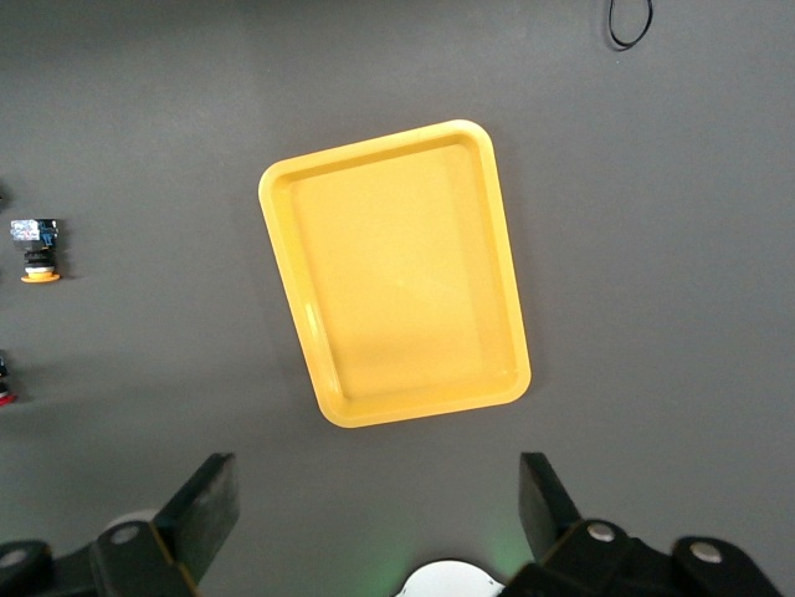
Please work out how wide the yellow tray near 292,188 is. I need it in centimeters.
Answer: roughly 26.5 cm
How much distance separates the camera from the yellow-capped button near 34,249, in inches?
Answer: roughly 23.3 in
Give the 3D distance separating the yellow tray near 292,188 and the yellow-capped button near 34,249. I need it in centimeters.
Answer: roughly 33.7 cm
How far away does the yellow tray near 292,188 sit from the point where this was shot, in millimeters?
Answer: roughly 564 mm
